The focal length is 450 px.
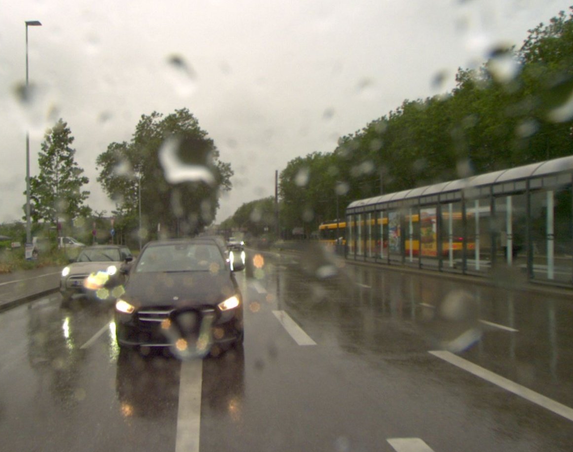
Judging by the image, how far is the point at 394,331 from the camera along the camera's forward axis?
309 inches

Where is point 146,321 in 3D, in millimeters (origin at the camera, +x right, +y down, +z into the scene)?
(-1774, 1193, 5351)

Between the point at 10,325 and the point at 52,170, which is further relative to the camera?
the point at 52,170

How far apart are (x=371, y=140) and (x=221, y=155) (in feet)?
71.8

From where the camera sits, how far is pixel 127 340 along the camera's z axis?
520 cm

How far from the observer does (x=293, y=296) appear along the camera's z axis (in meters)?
12.3

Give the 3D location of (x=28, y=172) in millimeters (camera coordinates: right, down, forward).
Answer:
(-12641, -2624, 19919)

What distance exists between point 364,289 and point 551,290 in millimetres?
4299

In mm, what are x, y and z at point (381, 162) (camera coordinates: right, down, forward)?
(11430, -8005, 61587)

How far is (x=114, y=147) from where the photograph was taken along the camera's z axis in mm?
52338

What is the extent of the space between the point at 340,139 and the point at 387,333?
61791mm

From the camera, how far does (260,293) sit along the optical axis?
1292cm

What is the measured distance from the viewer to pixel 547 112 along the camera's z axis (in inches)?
1320

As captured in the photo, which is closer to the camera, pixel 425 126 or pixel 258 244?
pixel 425 126

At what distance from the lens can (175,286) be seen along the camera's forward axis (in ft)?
20.0

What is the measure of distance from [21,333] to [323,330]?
216 inches

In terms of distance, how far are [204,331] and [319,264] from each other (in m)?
25.9

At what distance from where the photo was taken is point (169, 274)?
7.87 metres

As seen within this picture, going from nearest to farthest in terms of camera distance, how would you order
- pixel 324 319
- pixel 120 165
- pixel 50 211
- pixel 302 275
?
1. pixel 324 319
2. pixel 302 275
3. pixel 50 211
4. pixel 120 165

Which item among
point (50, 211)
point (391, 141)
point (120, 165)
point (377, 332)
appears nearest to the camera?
point (377, 332)

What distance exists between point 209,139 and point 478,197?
49884 millimetres

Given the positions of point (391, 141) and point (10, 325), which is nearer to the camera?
point (10, 325)

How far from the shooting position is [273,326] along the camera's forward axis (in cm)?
821
